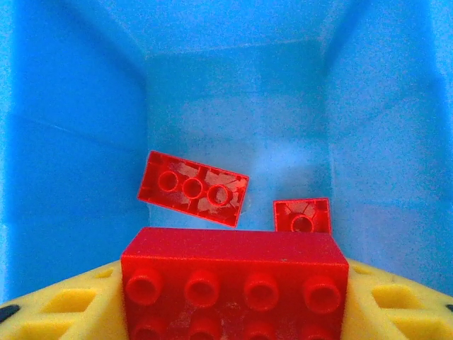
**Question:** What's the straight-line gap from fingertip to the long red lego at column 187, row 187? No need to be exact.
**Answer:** 8 centimeters.

